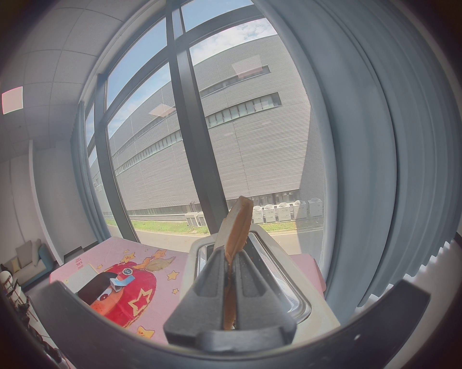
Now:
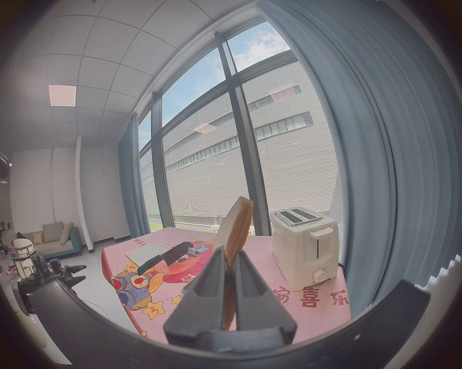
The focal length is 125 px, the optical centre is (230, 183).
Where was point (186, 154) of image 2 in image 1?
[128, 142]
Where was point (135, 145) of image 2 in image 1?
[82, 139]
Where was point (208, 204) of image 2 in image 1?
[158, 201]
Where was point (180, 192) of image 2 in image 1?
[129, 189]
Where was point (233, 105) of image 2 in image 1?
[173, 71]
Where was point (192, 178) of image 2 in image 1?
[137, 170]
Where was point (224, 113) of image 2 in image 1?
[166, 85]
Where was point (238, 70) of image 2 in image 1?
[186, 32]
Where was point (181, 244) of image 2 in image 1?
[98, 276]
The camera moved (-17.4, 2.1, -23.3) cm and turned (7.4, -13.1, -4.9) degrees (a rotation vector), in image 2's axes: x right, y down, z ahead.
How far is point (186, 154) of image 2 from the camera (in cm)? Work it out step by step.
Same point in image 1: (128, 142)
Lens distortion: too large to triangulate
Estimated depth ≈ 147.2 cm
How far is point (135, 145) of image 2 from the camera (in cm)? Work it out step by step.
Same point in image 1: (82, 139)
Lens distortion: too large to triangulate
Estimated depth ≈ 202.7 cm
